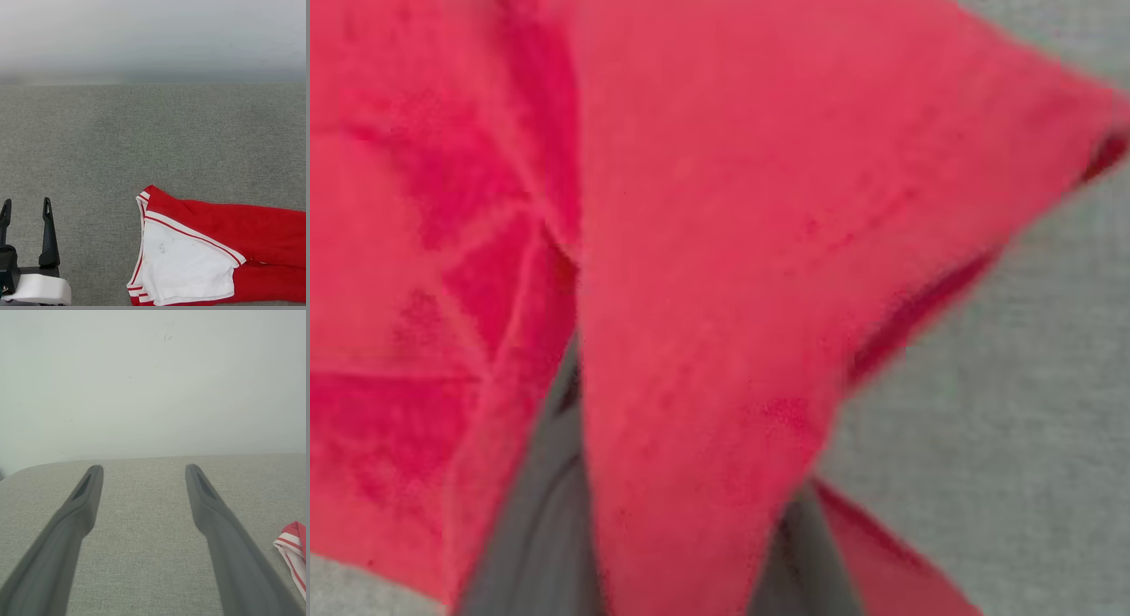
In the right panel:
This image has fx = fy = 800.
The 3D distance between the point at x=1090, y=483 and the point at x=974, y=462 comes to 0.8 inches.
In this image, the depth of the point at x=435, y=278 is roughly 6.2 inches.
Seen from the camera, the point at x=550, y=65 lies at a depth of 5.8 inches.
The depth at the point at x=1090, y=483 is 5.9 inches.
Taking depth into account, the point at x=314, y=423 and the point at x=435, y=278 are 1.9 inches apart.
The distance of the point at x=550, y=65 from the point at x=403, y=109 is about 1.4 inches.
The z-distance from the camera to the point at x=974, y=462 is 6.0 inches.
